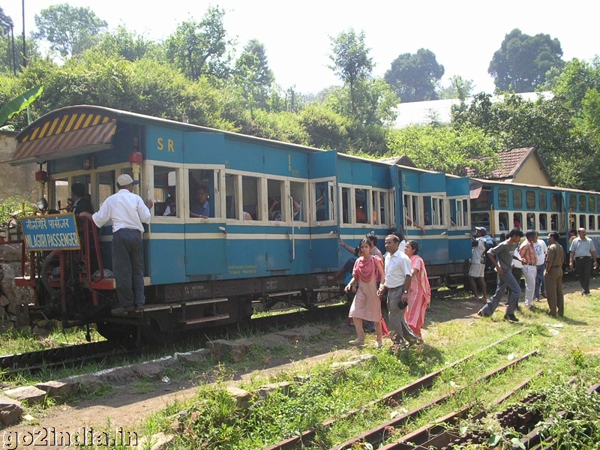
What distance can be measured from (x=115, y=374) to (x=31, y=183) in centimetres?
1124

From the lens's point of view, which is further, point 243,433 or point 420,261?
point 420,261

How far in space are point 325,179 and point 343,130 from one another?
3405 cm

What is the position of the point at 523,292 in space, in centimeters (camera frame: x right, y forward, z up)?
(617, 1644, -186)

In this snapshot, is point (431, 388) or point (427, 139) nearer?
point (431, 388)

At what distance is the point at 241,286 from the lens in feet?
32.2

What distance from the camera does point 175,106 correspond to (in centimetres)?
3153

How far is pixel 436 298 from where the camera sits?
598 inches

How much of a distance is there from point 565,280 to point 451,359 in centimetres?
1444

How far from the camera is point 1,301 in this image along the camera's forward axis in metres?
11.0

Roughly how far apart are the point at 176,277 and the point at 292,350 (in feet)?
6.49

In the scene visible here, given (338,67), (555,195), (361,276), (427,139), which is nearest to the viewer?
(361,276)

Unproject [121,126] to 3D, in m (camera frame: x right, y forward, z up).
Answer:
(-2.58, 8.60, 1.43)

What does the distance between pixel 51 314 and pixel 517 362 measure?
6.48 metres

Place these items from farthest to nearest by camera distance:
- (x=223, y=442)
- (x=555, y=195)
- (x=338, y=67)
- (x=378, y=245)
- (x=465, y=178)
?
(x=338, y=67), (x=555, y=195), (x=465, y=178), (x=378, y=245), (x=223, y=442)

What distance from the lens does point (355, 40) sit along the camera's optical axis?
46.3 m

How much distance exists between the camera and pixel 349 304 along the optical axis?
13.0 metres

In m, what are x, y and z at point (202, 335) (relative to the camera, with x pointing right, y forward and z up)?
(-1.63, 9.90, -1.84)

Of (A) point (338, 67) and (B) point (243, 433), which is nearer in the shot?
(B) point (243, 433)

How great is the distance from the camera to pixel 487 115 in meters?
34.8

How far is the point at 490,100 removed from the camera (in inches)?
1373

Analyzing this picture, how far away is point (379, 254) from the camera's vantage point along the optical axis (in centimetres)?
1037

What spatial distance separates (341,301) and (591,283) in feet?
33.1
